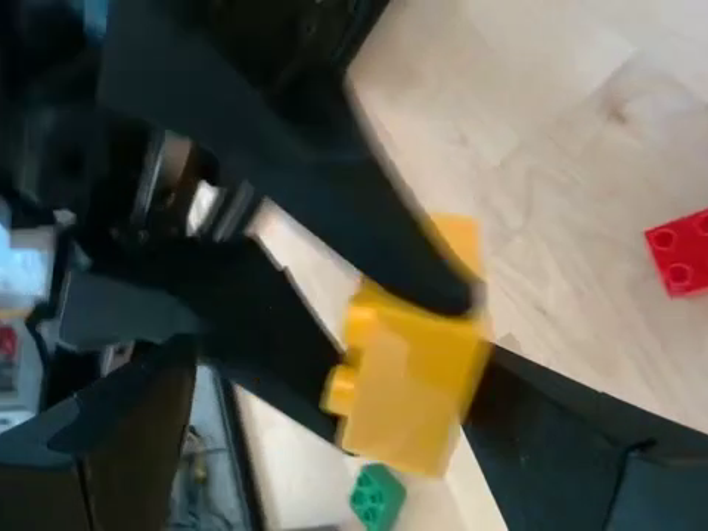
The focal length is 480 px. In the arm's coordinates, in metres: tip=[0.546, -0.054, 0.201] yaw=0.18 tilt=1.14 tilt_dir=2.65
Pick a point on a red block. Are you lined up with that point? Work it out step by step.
Red block: at (704, 244)
Where the gripper would land if lowered straight down: (331, 353)
Offset right in the image ~ 0.018 m
Offset up in the image ~ 0.048 m
Image right, in the arm's axes = (cos(yaw), sin(yaw)) = (cos(0.18), sin(0.18)) = (0.984, 0.179)
Image up, in the arm's axes = (-sin(yaw), cos(yaw)) = (-0.179, 0.984)
Move = offset right * image right + offset up * image up = 0.018 * (0.984, 0.179) + 0.048 * (-0.179, 0.984) = (0.009, 0.050) m
Goal = tip + move = (0.546, -0.054) + (0.009, 0.050) = (0.555, -0.004) m
Distance to move = sqrt(0.009**2 + 0.050**2) = 0.051 m
Lined up (within 0.02 m)? 0.051 >= 0.02, so no
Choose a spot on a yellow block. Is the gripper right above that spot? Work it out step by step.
Yellow block: at (403, 384)
Where the gripper would land if lowered straight down: (331, 353)
Offset right in the image ~ 0.028 m
Offset up in the image ~ -0.008 m
Image right, in the arm's axes = (cos(yaw), sin(yaw)) = (cos(0.18), sin(0.18)) = (0.984, 0.179)
Image up, in the arm's axes = (-sin(yaw), cos(yaw)) = (-0.179, 0.984)
Move = offset right * image right + offset up * image up = 0.028 * (0.984, 0.179) + (-0.008) * (-0.179, 0.984) = (0.029, -0.003) m
Goal = tip + move = (0.546, -0.054) + (0.029, -0.003) = (0.575, -0.057) m
Distance to move = sqrt(0.029**2 + (-0.003)**2) = 0.029 m
Lined up (within 0.02 m)? 0.029 >= 0.02, so no
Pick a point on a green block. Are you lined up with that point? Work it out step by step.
Green block: at (376, 500)
Where the gripper would land if lowered straight down: (331, 353)
Offset right in the image ~ -0.197 m, ignoring height (the point only appears right of the landing spot because of the viewpoint)
Offset up in the image ~ -0.083 m
Image right, in the arm's axes = (cos(yaw), sin(yaw)) = (cos(0.18), sin(0.18)) = (0.984, 0.179)
Image up, in the arm's axes = (-sin(yaw), cos(yaw)) = (-0.179, 0.984)
Move = offset right * image right + offset up * image up = -0.197 * (0.984, 0.179) + (-0.083) * (-0.179, 0.984) = (-0.179, -0.117) m
Goal = tip + move = (0.546, -0.054) + (-0.179, -0.117) = (0.367, -0.171) m
Distance to move = sqrt((-0.179)**2 + (-0.117)**2) = 0.214 m
Lined up (within 0.02 m)? 0.214 >= 0.02, so no
